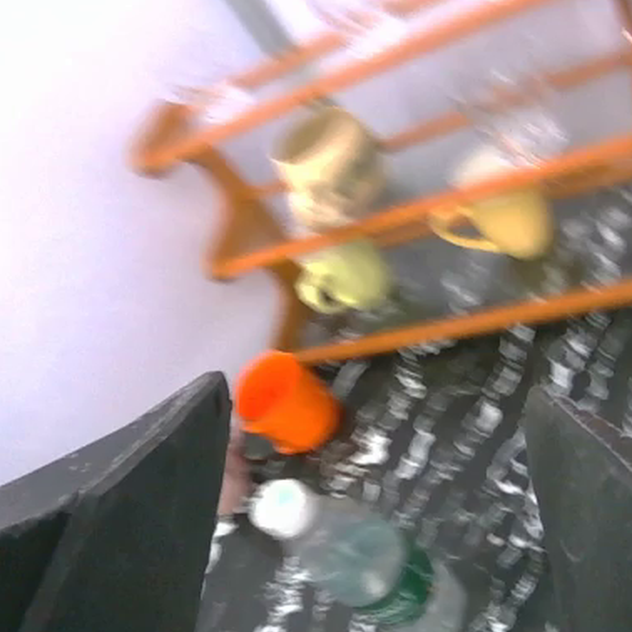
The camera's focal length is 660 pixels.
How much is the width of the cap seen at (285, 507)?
3.9 cm.
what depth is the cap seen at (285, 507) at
39.8 cm.
